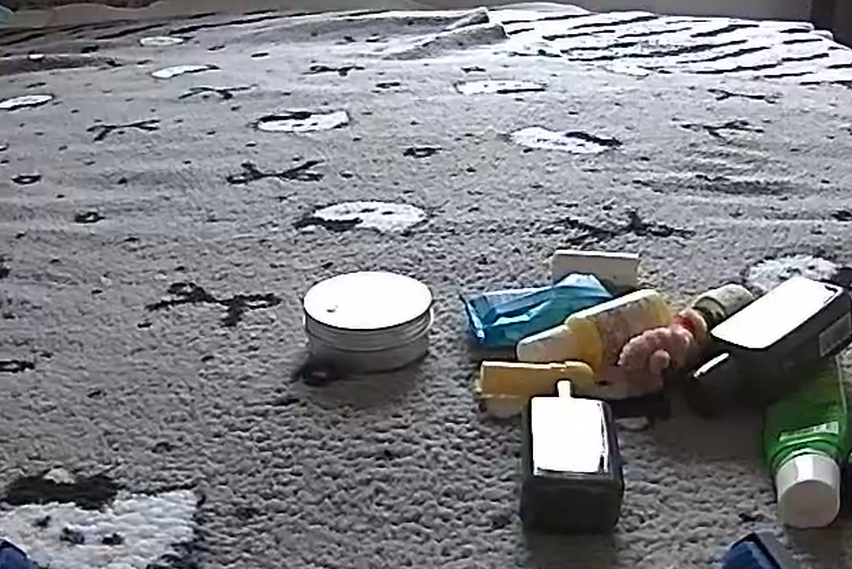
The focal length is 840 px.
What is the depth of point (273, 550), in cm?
32.0
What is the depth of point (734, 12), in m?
1.738
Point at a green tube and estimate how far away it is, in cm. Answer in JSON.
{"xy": [806, 435], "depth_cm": 34.0}
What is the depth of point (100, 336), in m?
0.478
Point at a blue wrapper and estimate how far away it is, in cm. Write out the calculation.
Pixel: (525, 309)
Edge pixels: (467, 325), (601, 303)
Span in pixels = sqrt((601 - 467)^2 + (325 - 303)^2) = 136 px
Physical span ≈ 7.5 cm
Distance from the camera = focal length * physical span / span in pixels = 840 * 7.5 / 136 = 46.3 cm
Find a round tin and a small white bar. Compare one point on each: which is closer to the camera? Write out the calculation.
Round tin: pixel (367, 321), depth ≈ 42.9 cm
Small white bar: pixel (596, 265), depth ≈ 50.4 cm
Depths: 42.9 < 50.4
Closer to the camera: round tin
